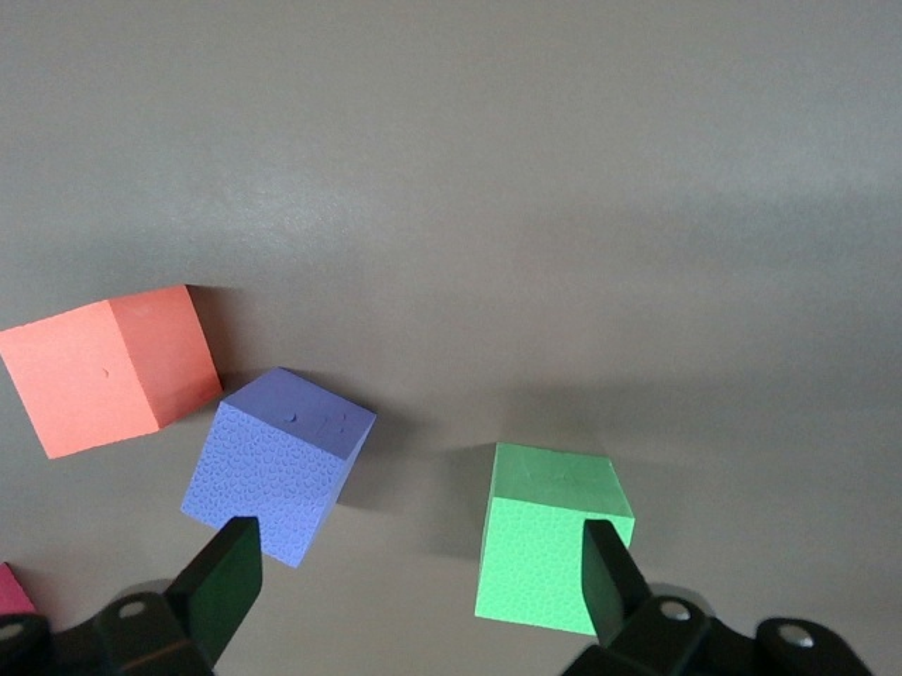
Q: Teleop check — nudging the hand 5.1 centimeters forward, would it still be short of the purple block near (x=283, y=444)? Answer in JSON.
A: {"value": true}
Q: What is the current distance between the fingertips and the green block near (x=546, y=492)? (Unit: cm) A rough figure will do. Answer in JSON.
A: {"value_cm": 9}
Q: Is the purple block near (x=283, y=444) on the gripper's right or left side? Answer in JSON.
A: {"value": "left"}
